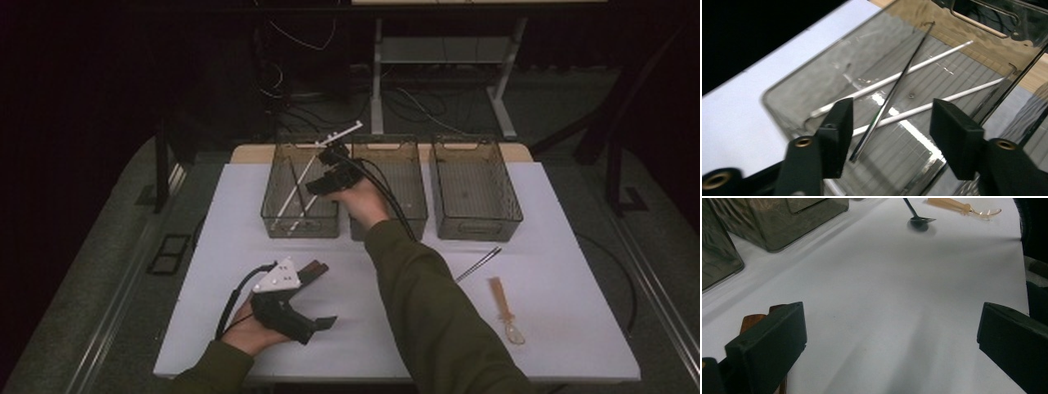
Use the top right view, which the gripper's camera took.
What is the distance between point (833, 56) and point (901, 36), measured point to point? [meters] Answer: approx 0.12 m
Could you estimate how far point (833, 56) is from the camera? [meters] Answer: 0.20 m, roughly.
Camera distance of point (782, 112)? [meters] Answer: 0.19 m.
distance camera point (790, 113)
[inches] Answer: I'd estimate 8 in.
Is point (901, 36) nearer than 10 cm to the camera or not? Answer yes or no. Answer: No
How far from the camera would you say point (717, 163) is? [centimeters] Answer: 22 cm or so.
